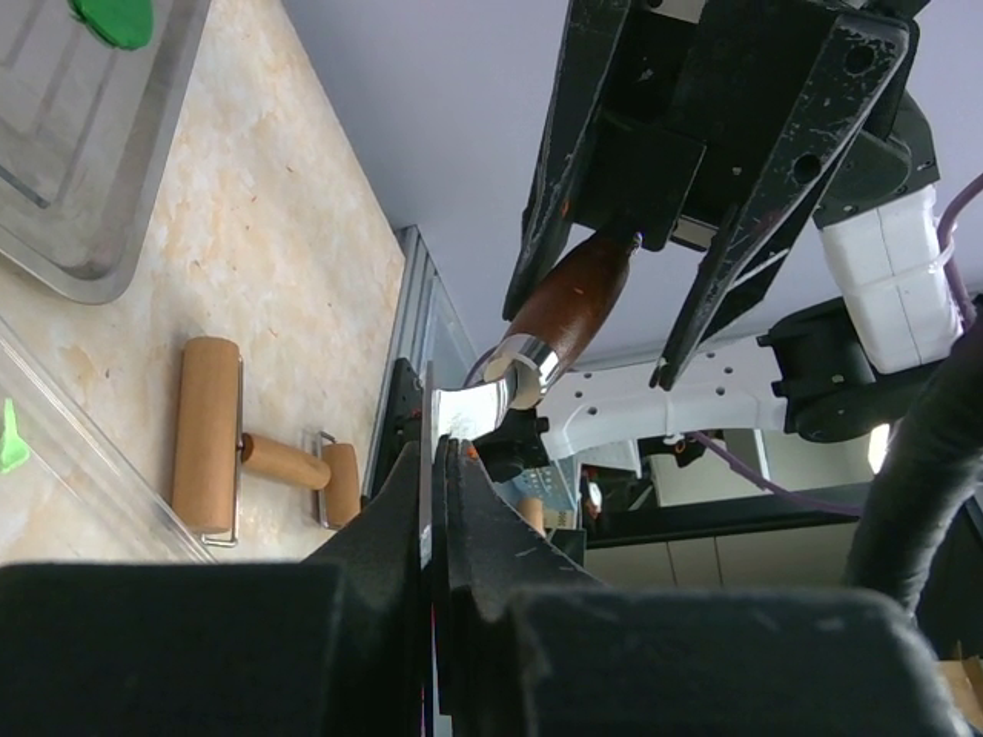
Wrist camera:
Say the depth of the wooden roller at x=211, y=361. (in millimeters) Its depth is about 367mm.
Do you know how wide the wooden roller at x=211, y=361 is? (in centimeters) That'd be about 3.2cm.
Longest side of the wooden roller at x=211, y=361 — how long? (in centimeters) Best guess, 10.6cm.
